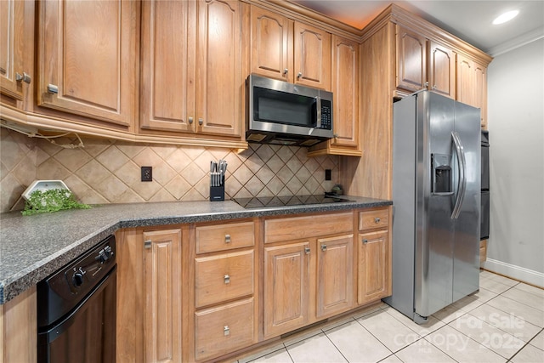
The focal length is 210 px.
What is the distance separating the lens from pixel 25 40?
34.8 inches

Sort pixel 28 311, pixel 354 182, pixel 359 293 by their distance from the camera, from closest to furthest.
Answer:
1. pixel 28 311
2. pixel 359 293
3. pixel 354 182

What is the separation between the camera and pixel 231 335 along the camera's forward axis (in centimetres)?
126

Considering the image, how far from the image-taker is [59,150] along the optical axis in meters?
1.37

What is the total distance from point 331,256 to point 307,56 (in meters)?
1.65

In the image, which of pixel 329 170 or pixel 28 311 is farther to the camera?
pixel 329 170

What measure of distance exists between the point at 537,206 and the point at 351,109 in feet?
7.53

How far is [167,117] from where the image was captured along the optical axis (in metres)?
1.39

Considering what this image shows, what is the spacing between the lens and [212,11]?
1.49 metres

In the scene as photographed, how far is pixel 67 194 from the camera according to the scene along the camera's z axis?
1.29 m

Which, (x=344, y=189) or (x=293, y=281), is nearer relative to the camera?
(x=293, y=281)

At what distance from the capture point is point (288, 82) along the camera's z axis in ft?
5.71

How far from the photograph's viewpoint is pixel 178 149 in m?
1.70

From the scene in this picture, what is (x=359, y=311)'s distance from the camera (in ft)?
5.87

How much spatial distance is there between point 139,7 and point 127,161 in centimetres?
101

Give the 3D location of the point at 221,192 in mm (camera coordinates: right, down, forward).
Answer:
(-408, 89, 1701)

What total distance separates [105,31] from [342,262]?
6.91 feet

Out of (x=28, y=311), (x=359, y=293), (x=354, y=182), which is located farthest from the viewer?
(x=354, y=182)

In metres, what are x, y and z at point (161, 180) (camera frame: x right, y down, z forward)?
(-0.87, -0.01, 1.65)

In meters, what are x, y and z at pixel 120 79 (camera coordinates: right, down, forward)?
(-0.89, -0.60, 1.24)

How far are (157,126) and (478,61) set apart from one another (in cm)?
352

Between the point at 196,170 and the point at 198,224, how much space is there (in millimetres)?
703

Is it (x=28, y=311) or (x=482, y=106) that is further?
(x=482, y=106)
